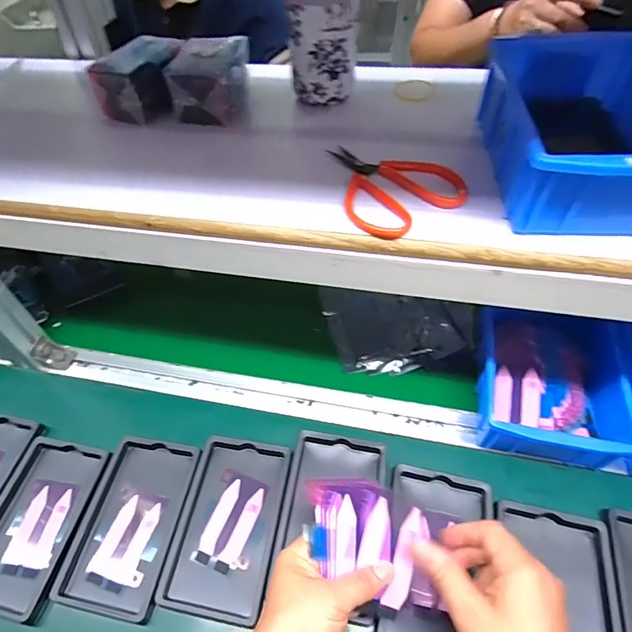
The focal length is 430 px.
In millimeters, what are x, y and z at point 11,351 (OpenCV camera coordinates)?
(-364, 43, 499)

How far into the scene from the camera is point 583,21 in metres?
0.641

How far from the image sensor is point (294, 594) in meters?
0.290

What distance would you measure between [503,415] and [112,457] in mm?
410

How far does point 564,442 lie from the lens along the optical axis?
418mm

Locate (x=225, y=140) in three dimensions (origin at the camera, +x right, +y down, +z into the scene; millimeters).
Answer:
(-98, -187, 475)

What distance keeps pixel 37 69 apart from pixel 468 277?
0.513 meters

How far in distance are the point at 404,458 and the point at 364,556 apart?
142 mm

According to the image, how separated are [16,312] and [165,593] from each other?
343 mm

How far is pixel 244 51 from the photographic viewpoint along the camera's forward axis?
0.464 m

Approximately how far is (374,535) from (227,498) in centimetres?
16.4

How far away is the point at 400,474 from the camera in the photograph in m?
0.422

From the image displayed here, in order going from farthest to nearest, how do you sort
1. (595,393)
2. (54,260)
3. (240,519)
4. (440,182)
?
(54,260) > (595,393) > (240,519) > (440,182)

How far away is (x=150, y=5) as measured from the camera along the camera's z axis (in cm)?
84.0

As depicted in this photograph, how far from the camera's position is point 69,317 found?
0.582m

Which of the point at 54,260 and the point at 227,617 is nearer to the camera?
the point at 227,617

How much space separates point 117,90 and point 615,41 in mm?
444

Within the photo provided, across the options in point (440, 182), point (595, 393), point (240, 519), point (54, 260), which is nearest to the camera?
point (440, 182)

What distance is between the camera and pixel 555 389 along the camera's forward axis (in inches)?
18.68

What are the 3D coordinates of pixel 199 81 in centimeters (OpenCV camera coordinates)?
(-11.0, -21.8, 41.5)

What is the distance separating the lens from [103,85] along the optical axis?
0.434 meters

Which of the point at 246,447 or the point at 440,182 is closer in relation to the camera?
the point at 440,182

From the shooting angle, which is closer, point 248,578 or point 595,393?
point 248,578
